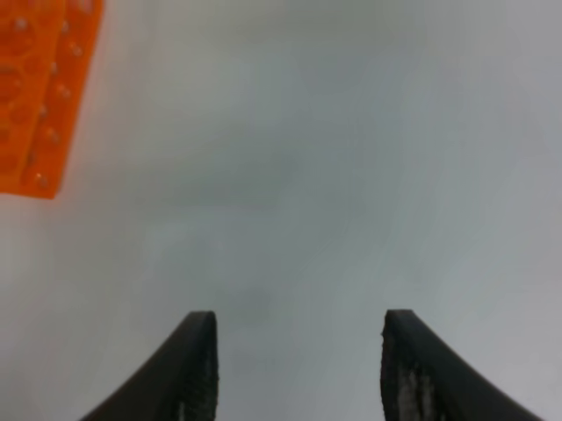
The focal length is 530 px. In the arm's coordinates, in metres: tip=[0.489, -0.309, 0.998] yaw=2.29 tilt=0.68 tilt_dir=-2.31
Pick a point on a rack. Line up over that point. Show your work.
Rack: pixel (39, 88)
Where the gripper would land: (304, 356)
Error right in the image ~ -0.178 m
Error up in the image ~ 0.177 m
Image right, in the arm's axes = (cos(yaw), sin(yaw)) = (cos(2.29), sin(2.29)) = (-0.659, 0.752)
Image up, in the arm's axes = (-sin(yaw), cos(yaw)) = (-0.752, -0.659)
Move = error right * image right + error up * image up = -0.178 * (-0.659, 0.752) + 0.177 * (-0.752, -0.659) = (-0.016, -0.250) m
New position = tip + move = (0.489, -0.309) + (-0.016, -0.250) = (0.473, -0.559) m
Length of the move = sqrt((-0.016)**2 + (-0.250)**2) = 0.251 m
Lined up already (within 0.02 m)? 0.251 >= 0.02, so no
